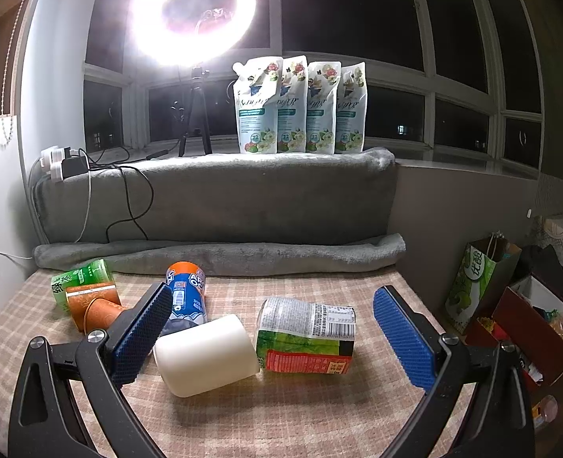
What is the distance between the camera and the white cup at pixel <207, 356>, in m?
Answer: about 0.194 meters
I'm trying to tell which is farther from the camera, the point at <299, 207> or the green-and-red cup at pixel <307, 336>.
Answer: the point at <299, 207>
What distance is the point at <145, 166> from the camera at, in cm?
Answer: about 38.1 centimeters
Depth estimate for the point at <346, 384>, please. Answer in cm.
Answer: about 21.9 centimeters
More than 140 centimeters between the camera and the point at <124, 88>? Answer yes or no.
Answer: no
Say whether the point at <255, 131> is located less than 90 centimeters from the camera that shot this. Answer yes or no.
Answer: yes
